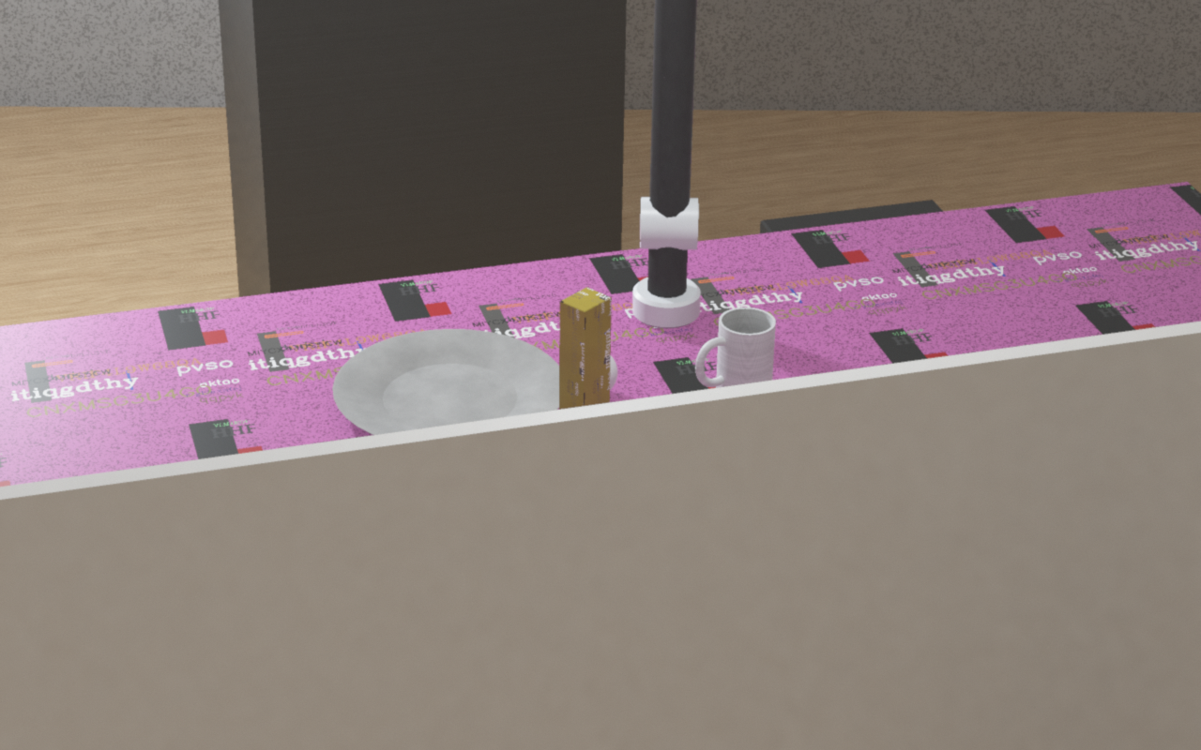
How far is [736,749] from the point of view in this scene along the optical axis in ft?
7.867

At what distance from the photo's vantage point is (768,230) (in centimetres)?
417.0

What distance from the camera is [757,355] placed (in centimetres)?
276.2

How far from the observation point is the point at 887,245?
3142mm

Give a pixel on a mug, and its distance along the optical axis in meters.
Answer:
(740, 349), 2.756 meters

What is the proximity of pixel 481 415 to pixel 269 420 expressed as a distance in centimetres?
24.1

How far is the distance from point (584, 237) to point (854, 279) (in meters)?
1.245

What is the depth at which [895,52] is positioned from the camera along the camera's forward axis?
18.487 feet

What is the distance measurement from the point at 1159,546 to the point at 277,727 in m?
0.894

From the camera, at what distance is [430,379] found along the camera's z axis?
2.821 meters

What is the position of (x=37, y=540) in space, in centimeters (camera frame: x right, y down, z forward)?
(-47.9, 14.1, 205.4)

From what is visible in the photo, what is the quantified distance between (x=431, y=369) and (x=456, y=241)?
135.8 centimetres

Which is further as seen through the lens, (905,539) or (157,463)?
(157,463)

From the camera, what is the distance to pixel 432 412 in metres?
2.758

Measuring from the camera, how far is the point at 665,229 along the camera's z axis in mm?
2882

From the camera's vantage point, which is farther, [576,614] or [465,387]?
[465,387]

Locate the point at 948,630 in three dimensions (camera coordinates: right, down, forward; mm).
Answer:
(345, 254, 2399)

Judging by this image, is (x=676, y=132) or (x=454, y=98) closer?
(x=676, y=132)
